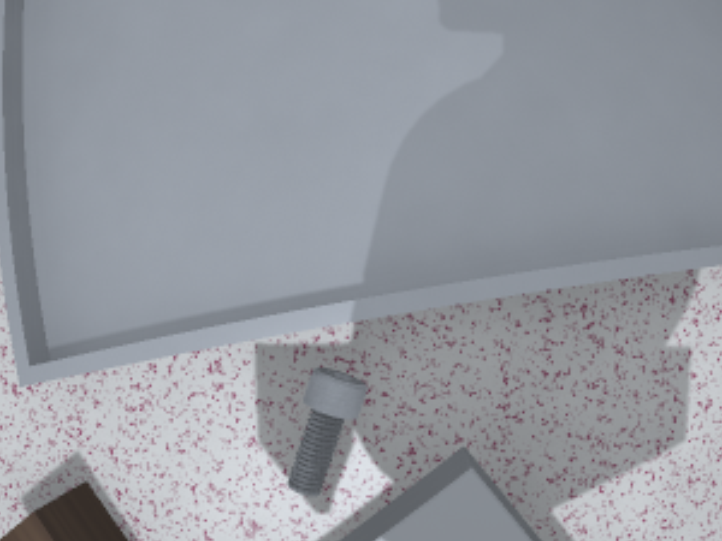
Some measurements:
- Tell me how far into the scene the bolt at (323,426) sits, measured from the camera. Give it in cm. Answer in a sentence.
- The bolt at (323,426) sits 18.2 centimetres from the camera.
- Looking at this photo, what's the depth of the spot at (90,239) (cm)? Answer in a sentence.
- The z-distance from the camera to the spot at (90,239) is 20.4 centimetres.
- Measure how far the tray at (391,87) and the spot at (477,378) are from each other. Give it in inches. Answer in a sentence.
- A string stretched from the tray at (391,87) to the spot at (477,378) would measure 4.0 inches.
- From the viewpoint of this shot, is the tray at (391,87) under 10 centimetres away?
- nope
